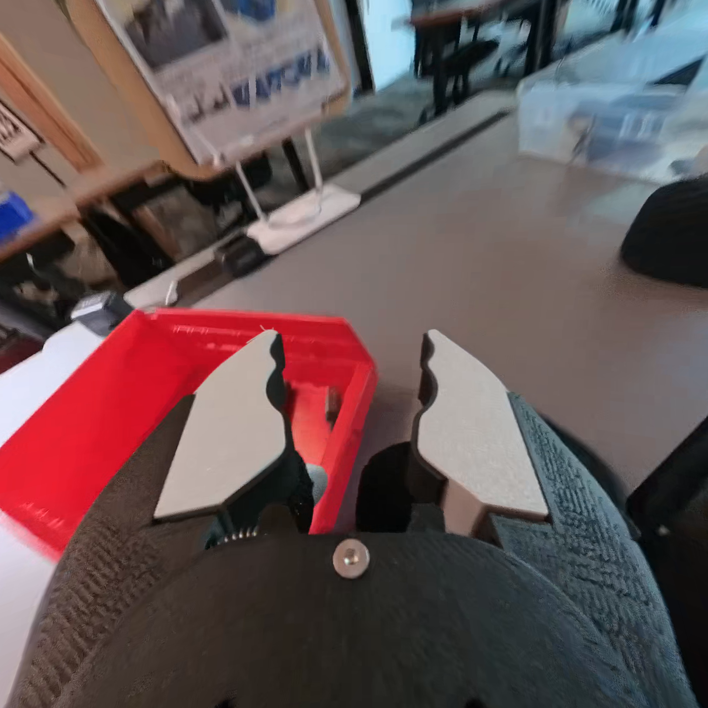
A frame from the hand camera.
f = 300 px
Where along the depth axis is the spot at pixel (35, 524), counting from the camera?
about 22.3 centimetres
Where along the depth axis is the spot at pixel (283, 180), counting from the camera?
about 294.5 centimetres
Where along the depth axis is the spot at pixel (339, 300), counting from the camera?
about 42.9 centimetres
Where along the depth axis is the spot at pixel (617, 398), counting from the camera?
about 24.9 centimetres
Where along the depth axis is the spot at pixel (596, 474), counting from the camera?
about 20.8 centimetres
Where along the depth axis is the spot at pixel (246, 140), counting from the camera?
about 48.1 centimetres
